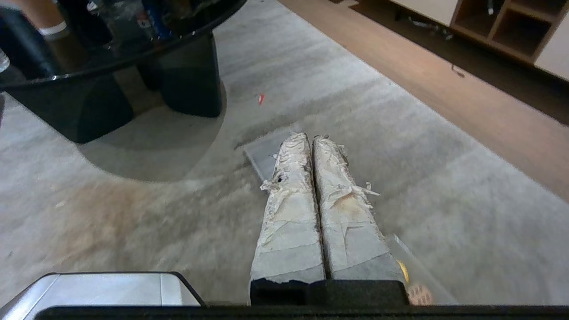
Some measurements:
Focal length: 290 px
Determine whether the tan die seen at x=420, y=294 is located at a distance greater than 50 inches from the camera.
No.
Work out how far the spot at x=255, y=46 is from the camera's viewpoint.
57.3 inches.
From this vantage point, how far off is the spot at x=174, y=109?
44.8 inches.
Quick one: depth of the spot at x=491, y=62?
49.0 inches.
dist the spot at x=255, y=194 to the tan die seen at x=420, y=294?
19.5 inches.
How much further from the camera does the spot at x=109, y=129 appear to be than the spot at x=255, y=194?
8.6 inches.
